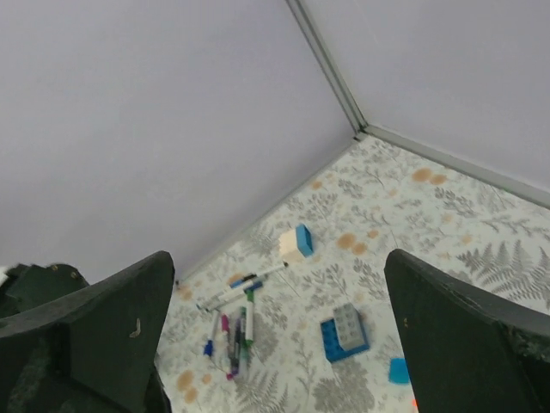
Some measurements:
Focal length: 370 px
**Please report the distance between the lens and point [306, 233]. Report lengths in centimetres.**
75.9 cm.

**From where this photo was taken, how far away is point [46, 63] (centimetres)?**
72.8 cm.

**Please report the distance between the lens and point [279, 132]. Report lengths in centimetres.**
95.8 cm.

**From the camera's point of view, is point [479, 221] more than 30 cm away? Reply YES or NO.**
YES.

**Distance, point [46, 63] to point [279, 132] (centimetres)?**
51.9 cm.

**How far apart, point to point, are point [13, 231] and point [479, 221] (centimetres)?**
94.6 cm.

